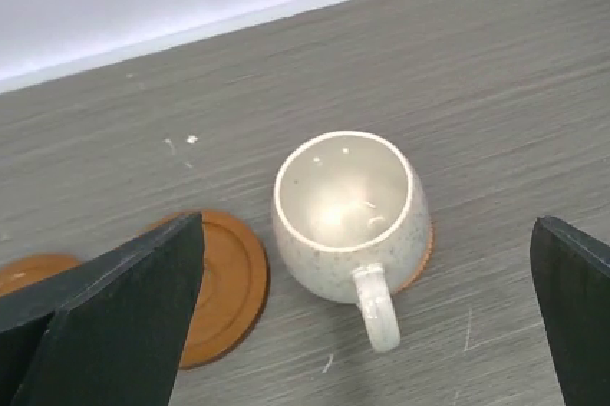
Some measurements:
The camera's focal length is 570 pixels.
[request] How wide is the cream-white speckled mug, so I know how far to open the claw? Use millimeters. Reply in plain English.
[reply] Something like 101 millimeters.
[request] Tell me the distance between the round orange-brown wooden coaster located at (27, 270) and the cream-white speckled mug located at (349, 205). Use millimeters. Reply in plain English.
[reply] Roughly 234 millimeters.
